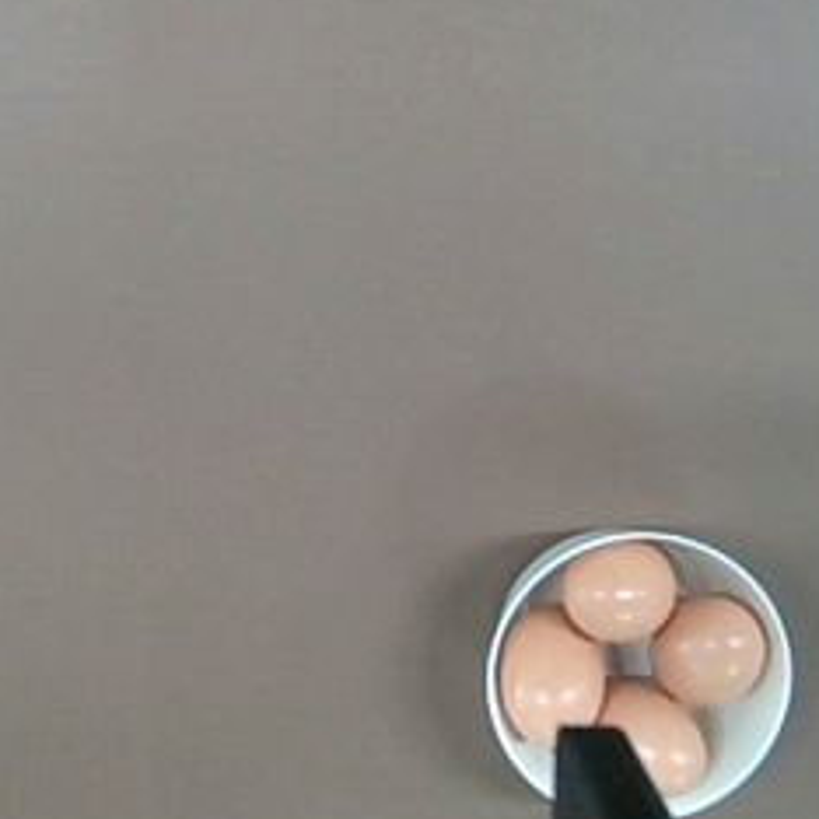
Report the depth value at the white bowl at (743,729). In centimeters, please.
It's about 52.5 centimeters away.

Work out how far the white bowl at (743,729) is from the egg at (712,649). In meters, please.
My estimate is 0.038 meters.

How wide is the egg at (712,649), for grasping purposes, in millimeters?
43 millimeters or so.

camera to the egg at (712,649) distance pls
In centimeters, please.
Its depth is about 51.7 centimeters.

